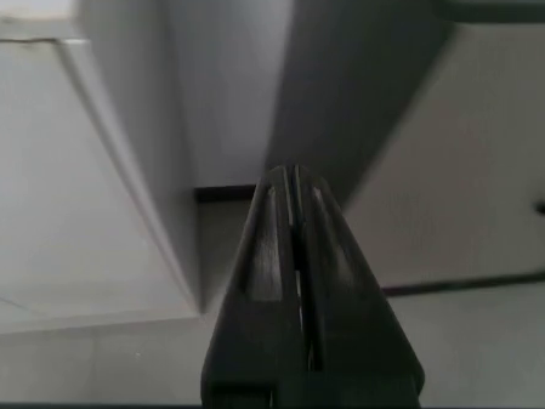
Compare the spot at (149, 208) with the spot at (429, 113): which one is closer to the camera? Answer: The spot at (429, 113).
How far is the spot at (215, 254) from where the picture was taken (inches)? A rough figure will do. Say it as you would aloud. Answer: Forty-one inches.
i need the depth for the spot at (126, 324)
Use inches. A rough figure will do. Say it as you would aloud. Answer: Thirty-eight inches.
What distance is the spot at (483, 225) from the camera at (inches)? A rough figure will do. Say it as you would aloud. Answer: Twenty-three inches.
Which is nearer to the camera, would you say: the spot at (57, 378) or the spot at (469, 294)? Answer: The spot at (57, 378).
